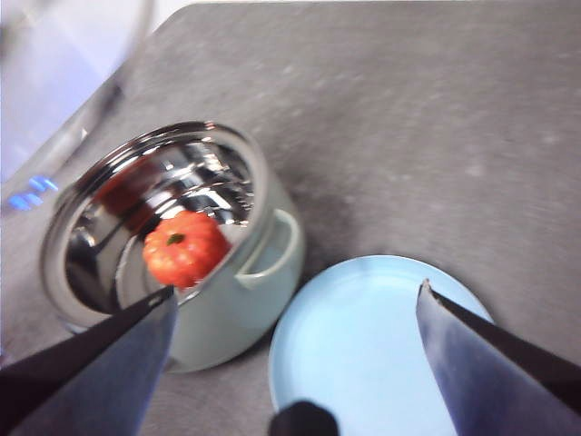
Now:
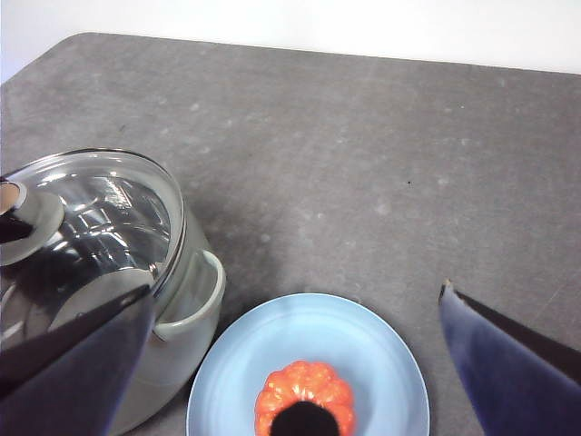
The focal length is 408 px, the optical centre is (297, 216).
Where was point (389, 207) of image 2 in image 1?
[484, 168]
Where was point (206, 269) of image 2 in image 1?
[285, 228]
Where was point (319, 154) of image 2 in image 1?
[409, 113]
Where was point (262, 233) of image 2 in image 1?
[347, 195]
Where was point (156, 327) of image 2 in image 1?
[236, 278]
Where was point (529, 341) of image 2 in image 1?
on the gripper
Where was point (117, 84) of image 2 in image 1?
[219, 52]
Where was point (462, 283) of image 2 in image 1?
[561, 255]
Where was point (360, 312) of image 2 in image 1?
[440, 277]
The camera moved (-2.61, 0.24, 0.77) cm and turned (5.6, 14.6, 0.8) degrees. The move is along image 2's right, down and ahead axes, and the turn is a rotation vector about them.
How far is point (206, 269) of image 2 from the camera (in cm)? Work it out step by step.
In image 1: (285, 228)
Lens distortion: small
With the camera's turn undone = (285, 228) rotated by (-5.6, -14.6, -0.8) degrees = (178, 271)
Parallax in x = 178 - 206 = -28 px
Pixels from centre = 178 - 297 = -119 px
Depth = (focal length * move right - pixels from centre * move ahead) / parallax = (408 * (-2.61) - (-119) * 0.77) / (-28) = (-1064.88 - (-91.63)) / (-28) = -973.25 / (-28) = 34.8 cm
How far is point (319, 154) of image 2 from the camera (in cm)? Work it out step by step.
In image 1: (409, 113)
Lens distortion: small
With the camera's turn undone = (409, 113) rotated by (-5.6, -14.6, -0.8) degrees = (300, 157)
Parallax in x = 300 - 319 = -19 px
Pixels from centre = 300 - 297 = 3 px
Depth = (focal length * move right - pixels from centre * move ahead) / parallax = (408 * (-2.61) - 3 * 0.77) / (-19) = (-1064.88 - 2.31) / (-19) = -1067.19 / (-19) = 56.2 cm
